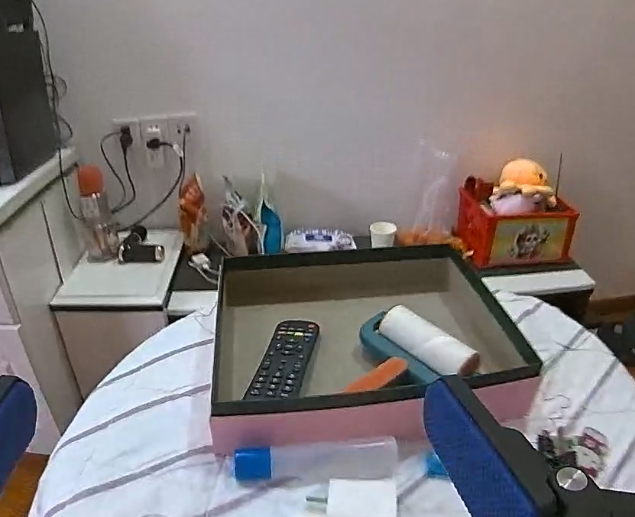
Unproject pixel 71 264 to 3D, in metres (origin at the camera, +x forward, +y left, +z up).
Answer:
(1.163, 0.668, -0.019)

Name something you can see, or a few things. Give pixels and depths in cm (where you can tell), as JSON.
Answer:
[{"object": "lint roller", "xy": [425, 340], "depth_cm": 42.7}, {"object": "blue-capped clear tube", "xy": [314, 463]}, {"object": "orange nail file", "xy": [375, 375], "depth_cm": 40.6}, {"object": "white charger", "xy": [361, 501], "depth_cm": 29.8}, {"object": "black remote", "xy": [283, 359], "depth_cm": 43.2}, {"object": "pink box", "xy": [314, 424], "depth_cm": 34.8}]

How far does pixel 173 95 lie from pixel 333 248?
0.61 m

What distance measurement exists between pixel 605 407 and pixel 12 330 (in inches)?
41.48

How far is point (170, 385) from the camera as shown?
0.42 m

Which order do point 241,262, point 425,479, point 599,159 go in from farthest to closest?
point 599,159
point 241,262
point 425,479

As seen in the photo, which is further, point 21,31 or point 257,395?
point 21,31

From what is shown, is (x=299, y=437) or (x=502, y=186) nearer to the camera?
(x=299, y=437)

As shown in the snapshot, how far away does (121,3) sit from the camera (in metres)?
1.05

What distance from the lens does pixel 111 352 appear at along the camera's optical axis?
42.85 inches

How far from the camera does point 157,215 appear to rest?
1.32 metres

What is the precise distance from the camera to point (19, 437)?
8.6 centimetres

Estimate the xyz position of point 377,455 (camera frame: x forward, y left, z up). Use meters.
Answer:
(0.346, -0.052, -0.153)

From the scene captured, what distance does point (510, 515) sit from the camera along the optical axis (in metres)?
0.07

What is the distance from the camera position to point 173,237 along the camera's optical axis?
1297 mm

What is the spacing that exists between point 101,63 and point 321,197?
734 millimetres

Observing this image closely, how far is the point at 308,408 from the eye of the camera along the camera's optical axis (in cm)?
34.2

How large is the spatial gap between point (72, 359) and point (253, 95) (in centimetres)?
85.7
